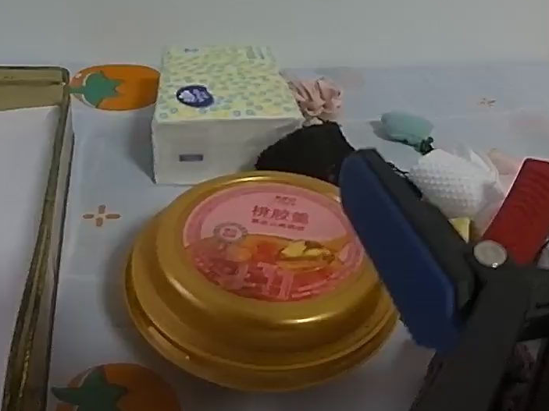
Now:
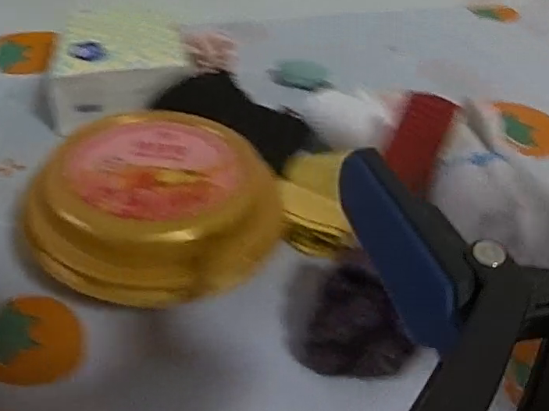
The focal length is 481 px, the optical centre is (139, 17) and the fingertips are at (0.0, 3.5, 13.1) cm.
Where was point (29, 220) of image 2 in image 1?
[130, 282]
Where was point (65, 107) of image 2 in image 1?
[165, 154]
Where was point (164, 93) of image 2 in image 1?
[270, 146]
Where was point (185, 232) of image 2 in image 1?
[306, 313]
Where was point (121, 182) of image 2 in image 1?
[241, 253]
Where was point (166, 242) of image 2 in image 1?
[285, 324]
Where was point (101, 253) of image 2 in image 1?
[211, 330]
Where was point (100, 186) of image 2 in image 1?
[218, 257]
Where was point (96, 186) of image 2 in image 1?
[214, 256]
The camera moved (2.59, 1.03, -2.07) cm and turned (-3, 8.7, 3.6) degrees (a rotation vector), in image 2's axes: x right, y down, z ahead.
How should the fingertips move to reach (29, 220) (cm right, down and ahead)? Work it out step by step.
Same point in image 1: (130, 282)
Lens distortion: too large to triangulate
Depth by eye ≈ 18.9 cm
Right of the camera ≈ -4.7 cm
Down from the camera ≈ 8.7 cm
Offset = (right, down, depth) - fingertips = (-4.7, 8.7, 18.9) - (0.0, 3.5, 13.1) = (-4.7, 5.2, 5.8) cm
Between the fingers? no
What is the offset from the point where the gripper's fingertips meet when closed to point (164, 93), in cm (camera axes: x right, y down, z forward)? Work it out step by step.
Same point in image 1: (270, 146)
Lens distortion: too large to triangulate
Depth by eye ≈ 30.4 cm
Right of the camera = (x - centre x) · depth / focal length = (164 - 139) · 30.4 / 481 = 1.6 cm
Down from the camera = (y - centre y) · depth / focal length = (93 - 17) · 30.4 / 481 = 4.8 cm
Offset = (right, down, depth) - fingertips = (1.6, 4.8, 30.4) - (0.0, 3.5, 13.1) = (1.6, 1.3, 17.3) cm
Between the fingers? no
